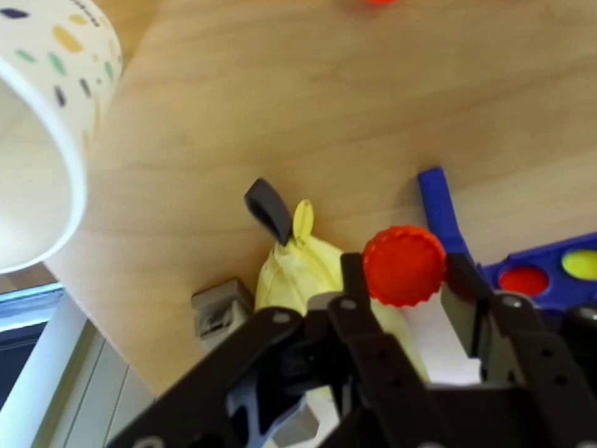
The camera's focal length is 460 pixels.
In this image, the depth of the spot at pixel (267, 73) is roughly 24 cm.
Measured point to point, the spot at pixel (267, 73) and the round white paper cup seen at (10, 137) are 12 cm apart.
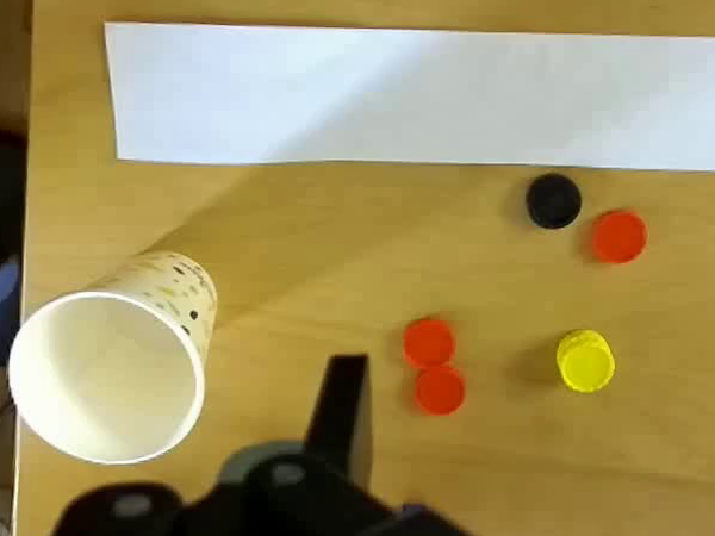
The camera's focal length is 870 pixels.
In this image, the depth of the spot at pixel (169, 0) is roughly 48 cm.
Measured point to point, the single orange token seen at (617, 235) and the white strip seen at (632, 99) are 8 cm apart.
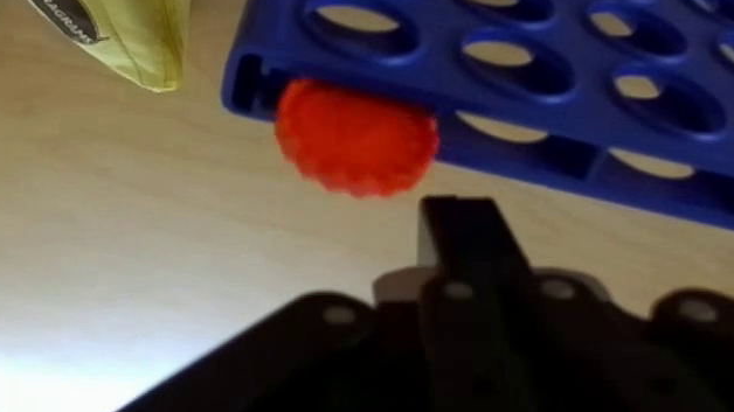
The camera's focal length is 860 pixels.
In this image, the depth of the upright blue grid seen at (561, 5) is roughly 21 cm.
Measured point to point, the spot at pixel (368, 85) and the upright blue grid seen at (561, 5) are 7 cm apart.
